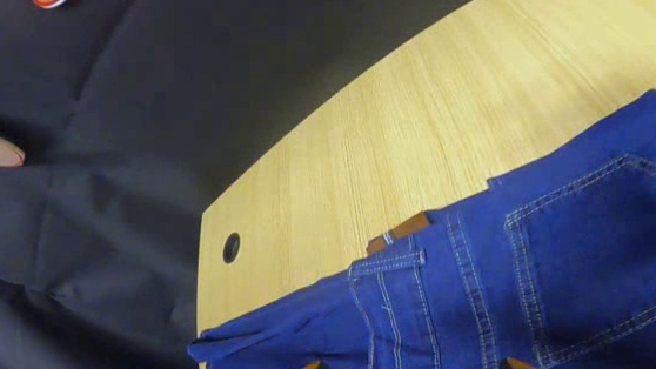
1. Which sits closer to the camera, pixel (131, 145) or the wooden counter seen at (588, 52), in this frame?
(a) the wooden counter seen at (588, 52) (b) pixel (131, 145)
(a) the wooden counter seen at (588, 52)
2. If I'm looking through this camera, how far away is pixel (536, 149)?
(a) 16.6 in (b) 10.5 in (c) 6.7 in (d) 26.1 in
(b) 10.5 in
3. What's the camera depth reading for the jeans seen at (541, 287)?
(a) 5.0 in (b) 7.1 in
(b) 7.1 in
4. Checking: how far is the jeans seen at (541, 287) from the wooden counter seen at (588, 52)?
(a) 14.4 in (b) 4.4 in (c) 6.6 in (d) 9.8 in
(d) 9.8 in
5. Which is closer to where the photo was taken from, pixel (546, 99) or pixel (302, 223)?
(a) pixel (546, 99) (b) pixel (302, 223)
(a) pixel (546, 99)
